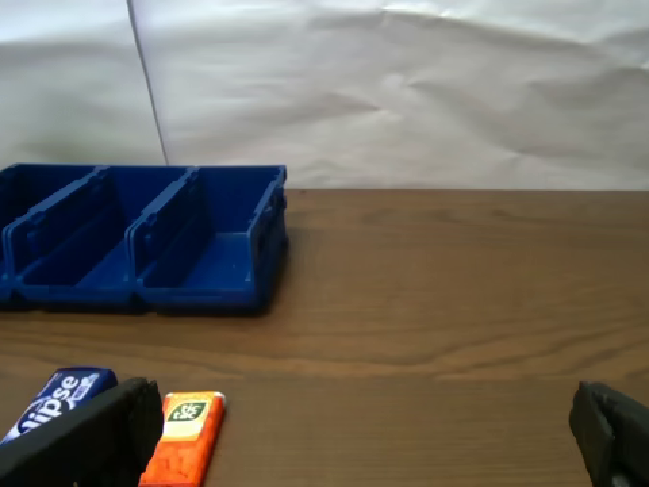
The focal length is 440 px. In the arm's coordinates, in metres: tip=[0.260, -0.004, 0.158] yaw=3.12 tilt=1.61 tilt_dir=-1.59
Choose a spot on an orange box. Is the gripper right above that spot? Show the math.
Orange box: at (184, 422)
Spot straight below the gripper: below the image
Error right in the image: about -0.126 m
Error up in the image: about 0.098 m
Image right, in the arm's axes = (cos(yaw), sin(yaw)) = (cos(3.12), sin(3.12)) = (-1.000, 0.022)
Image up, in the arm's axes = (-sin(yaw), cos(yaw)) = (-0.022, -1.000)
Move = error right * image right + error up * image up = -0.126 * (-1.000, 0.022) + 0.098 * (-0.022, -1.000) = (0.124, -0.101) m
Goal = tip + move = (0.260, -0.004) + (0.124, -0.101) = (0.384, -0.105) m
Distance to move = sqrt(0.124^2 + (-0.101)^2) = 0.160 m
Lined up (within 0.02 m)? 0.160 >= 0.02, so no
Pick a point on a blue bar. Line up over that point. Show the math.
Blue bar: at (57, 403)
Spot straight below the gripper: below the image
Error right in the image: about -0.191 m
Error up in the image: about 0.087 m
Image right, in the arm's axes = (cos(yaw), sin(yaw)) = (cos(3.12), sin(3.12)) = (-1.000, 0.022)
Image up, in the arm's axes = (-sin(yaw), cos(yaw)) = (-0.022, -1.000)
Move = error right * image right + error up * image up = -0.191 * (-1.000, 0.022) + 0.087 * (-0.022, -1.000) = (0.189, -0.091) m
Goal = tip + move = (0.260, -0.004) + (0.189, -0.091) = (0.449, -0.095) m
Distance to move = sqrt(0.189^2 + (-0.091)^2) = 0.210 m
Lined up already (within 0.02 m)? 0.210 >= 0.02, so no
